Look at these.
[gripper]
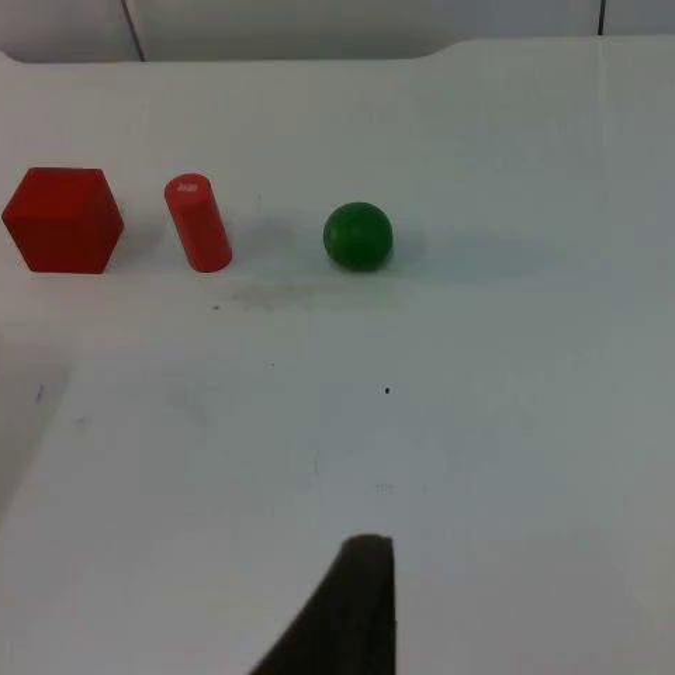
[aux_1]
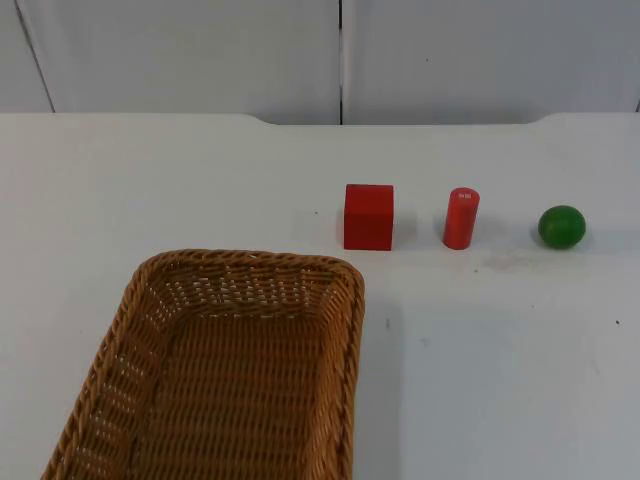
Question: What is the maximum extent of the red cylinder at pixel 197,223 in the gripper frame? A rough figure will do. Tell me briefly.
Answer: 7 cm or so.

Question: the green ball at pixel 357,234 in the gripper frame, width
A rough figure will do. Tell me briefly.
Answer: It's about 4 cm across.

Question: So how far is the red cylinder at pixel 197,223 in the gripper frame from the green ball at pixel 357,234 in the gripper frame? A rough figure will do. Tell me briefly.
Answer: Estimated: 10 cm.

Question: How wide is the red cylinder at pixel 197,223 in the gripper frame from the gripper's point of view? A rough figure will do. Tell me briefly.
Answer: roughly 3 cm

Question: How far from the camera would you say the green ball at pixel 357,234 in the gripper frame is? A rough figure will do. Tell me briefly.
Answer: I'd say 53 cm.

